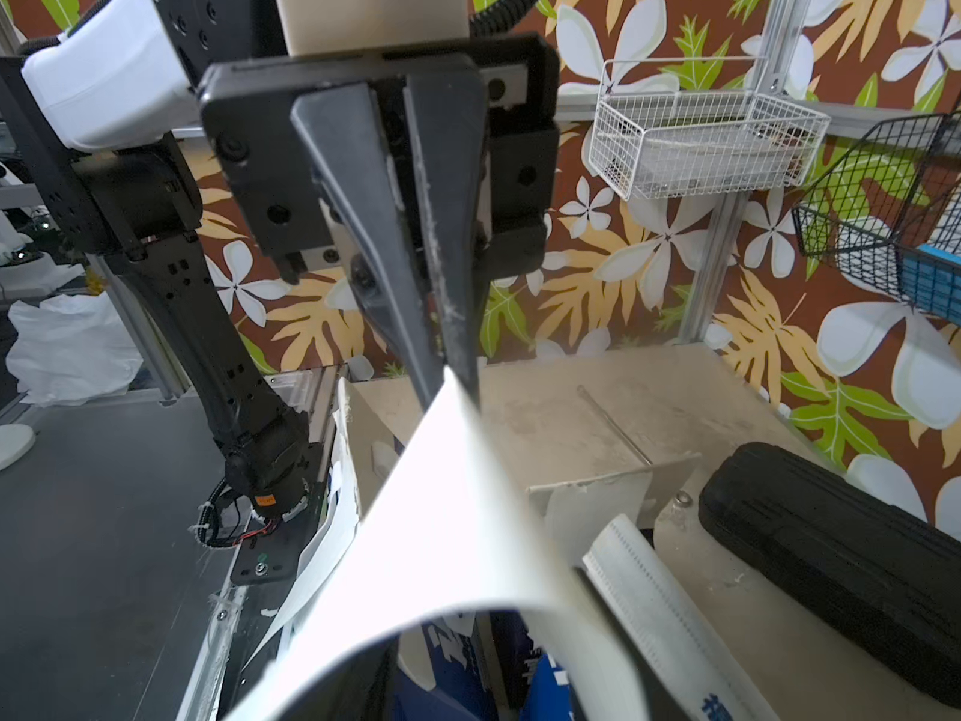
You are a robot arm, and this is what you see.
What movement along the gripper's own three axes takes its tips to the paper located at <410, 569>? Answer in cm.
1.0 centimeters left, then 3.7 centimeters up, then 2.4 centimeters back.

